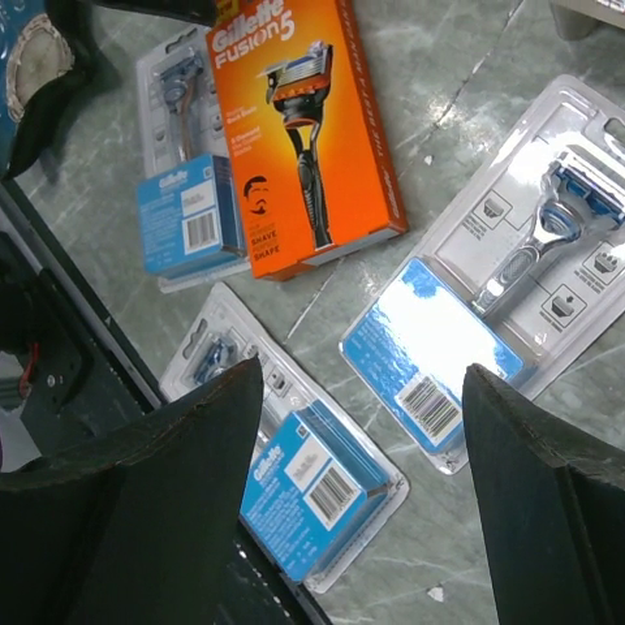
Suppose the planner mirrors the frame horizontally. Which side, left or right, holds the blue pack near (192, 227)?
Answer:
right
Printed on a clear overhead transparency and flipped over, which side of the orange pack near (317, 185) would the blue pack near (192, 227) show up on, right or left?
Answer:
right
